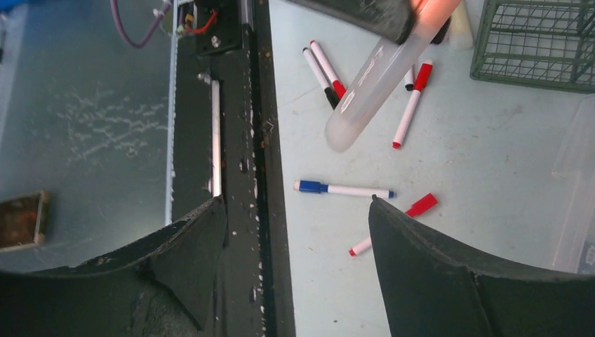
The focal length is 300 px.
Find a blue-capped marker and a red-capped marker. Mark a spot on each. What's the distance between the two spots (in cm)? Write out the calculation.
Blue-capped marker: at (309, 186), depth ≈ 34.7 cm
Red-capped marker: at (422, 78), depth ≈ 34.3 cm
Difference across the image ≈ 17.8 cm
Depth difference = 34.7 - 34.3 = 0.4 cm
Distance = √(difference across the image² + depth difference²) = √(17.8² + 0.4²) = 17.8 cm
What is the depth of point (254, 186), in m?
0.375
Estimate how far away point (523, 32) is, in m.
0.334
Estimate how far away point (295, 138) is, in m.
0.379
